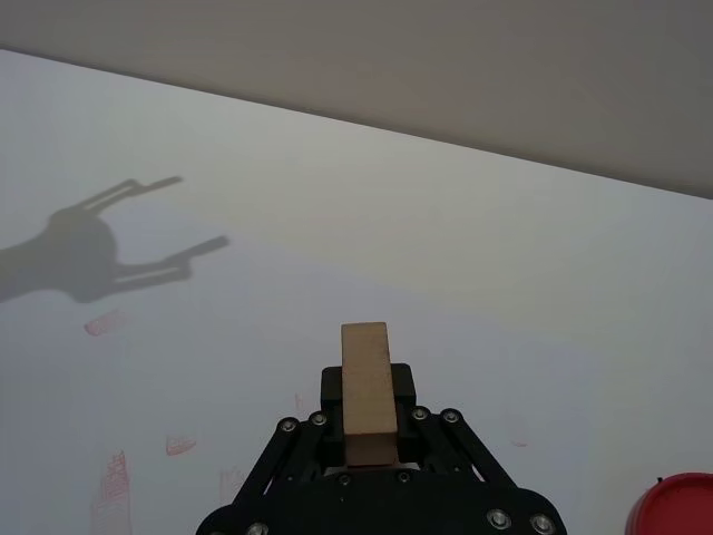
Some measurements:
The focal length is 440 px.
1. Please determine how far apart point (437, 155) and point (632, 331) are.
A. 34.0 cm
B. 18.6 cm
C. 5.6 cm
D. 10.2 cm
B.
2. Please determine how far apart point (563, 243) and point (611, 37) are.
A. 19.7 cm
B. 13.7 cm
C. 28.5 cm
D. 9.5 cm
B.
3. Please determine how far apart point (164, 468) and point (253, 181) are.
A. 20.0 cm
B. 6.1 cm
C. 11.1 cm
A.
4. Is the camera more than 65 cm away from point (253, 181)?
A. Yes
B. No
B.
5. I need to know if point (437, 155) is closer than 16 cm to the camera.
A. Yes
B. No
B.
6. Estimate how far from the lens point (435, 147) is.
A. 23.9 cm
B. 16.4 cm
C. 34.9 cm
C.
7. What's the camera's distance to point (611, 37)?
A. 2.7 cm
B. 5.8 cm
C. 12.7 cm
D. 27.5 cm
D.
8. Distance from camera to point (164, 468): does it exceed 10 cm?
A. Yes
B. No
A.
